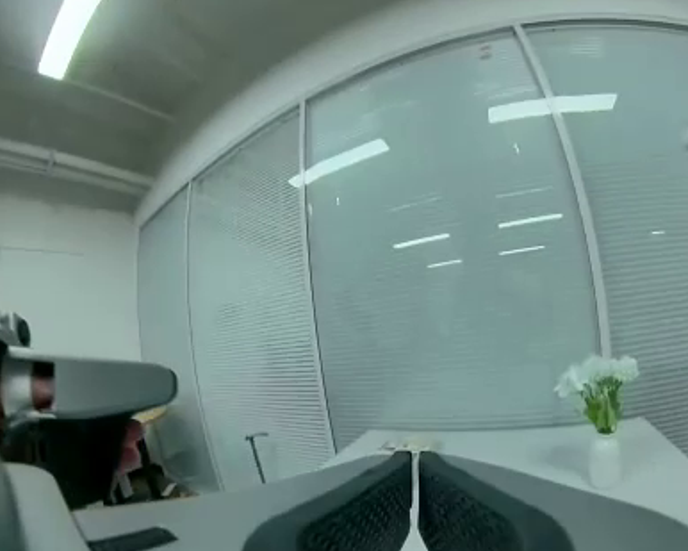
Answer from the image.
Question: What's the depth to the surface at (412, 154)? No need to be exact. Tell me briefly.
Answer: From the lens, the surface at (412, 154) is about 102 centimetres away.

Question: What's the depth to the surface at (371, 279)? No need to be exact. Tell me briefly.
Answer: From the lens, the surface at (371, 279) is about 104 centimetres away.

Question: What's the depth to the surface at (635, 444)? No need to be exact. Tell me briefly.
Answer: From the lens, the surface at (635, 444) is about 33 centimetres away.

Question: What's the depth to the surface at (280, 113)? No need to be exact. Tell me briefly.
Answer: From the lens, the surface at (280, 113) is about 148 centimetres away.

